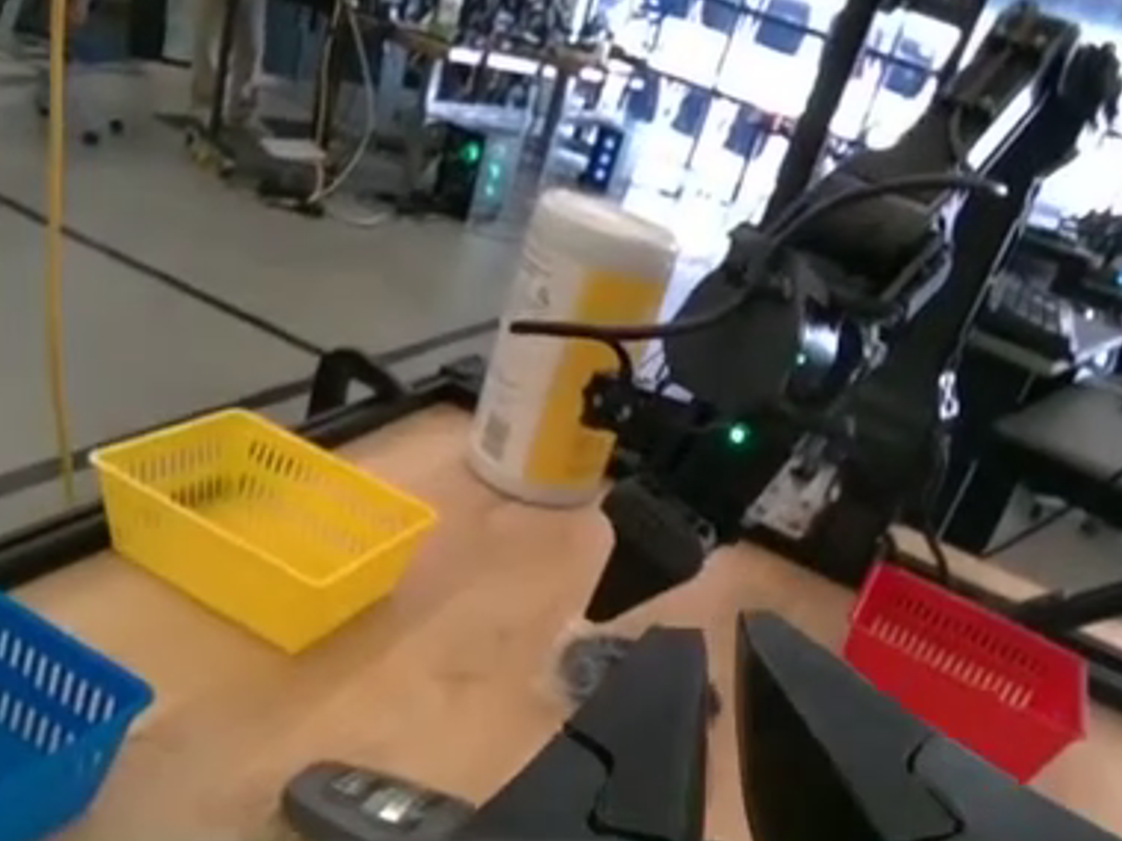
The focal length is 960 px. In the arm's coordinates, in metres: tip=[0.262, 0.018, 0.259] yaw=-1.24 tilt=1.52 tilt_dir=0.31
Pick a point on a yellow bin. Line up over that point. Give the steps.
Yellow bin: pixel (273, 568)
Where the gripper would land: below the image
Gap right in the image ≈ -0.120 m
Gap up in the image ≈ 0.314 m
Image right, in the arm's axes = (cos(yaw), sin(yaw)) = (cos(-1.24), sin(-1.24)) = (0.325, -0.946)
Image up, in the arm's axes = (-sin(yaw), cos(yaw)) = (0.946, 0.325)
Move = gap right * image right + gap up * image up = -0.120 * (0.325, -0.946) + 0.314 * (0.946, 0.325) = (0.258, 0.216) m
Target = tip + move = (0.262, 0.018) + (0.258, 0.216) = (0.520, 0.234) m
Distance to move = sqrt(0.258^2 + 0.216^2) = 0.336 m
Already lined up (within 0.02 m)? 0.336 >= 0.02, so no
